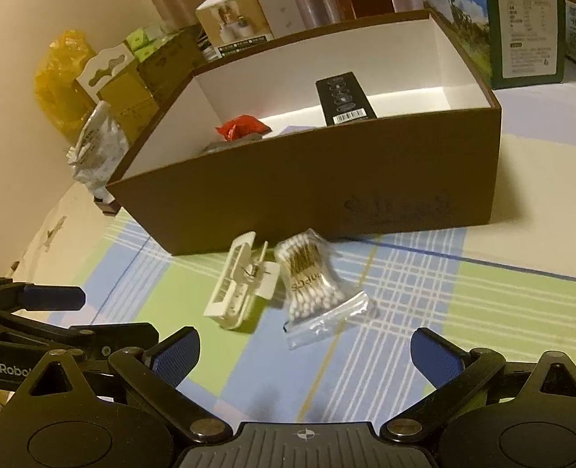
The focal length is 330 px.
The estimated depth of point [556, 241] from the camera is 217 mm.
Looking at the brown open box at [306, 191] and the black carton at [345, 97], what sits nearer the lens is the brown open box.
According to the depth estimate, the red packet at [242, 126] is 450 mm from the camera.
